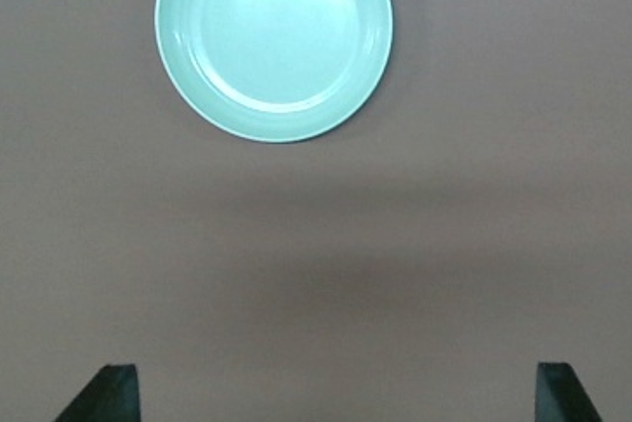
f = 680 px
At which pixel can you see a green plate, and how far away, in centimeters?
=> x=271, y=21, 57.7 centimetres
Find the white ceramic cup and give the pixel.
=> Not found.
